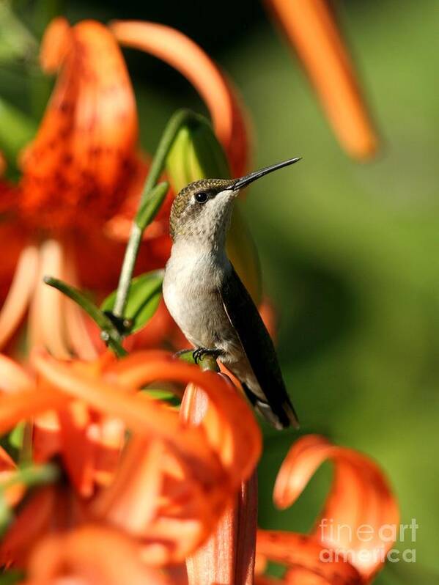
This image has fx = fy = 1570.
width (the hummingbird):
2 cm
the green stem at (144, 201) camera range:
39 cm
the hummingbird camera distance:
46 cm
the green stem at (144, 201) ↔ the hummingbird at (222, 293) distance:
8 cm
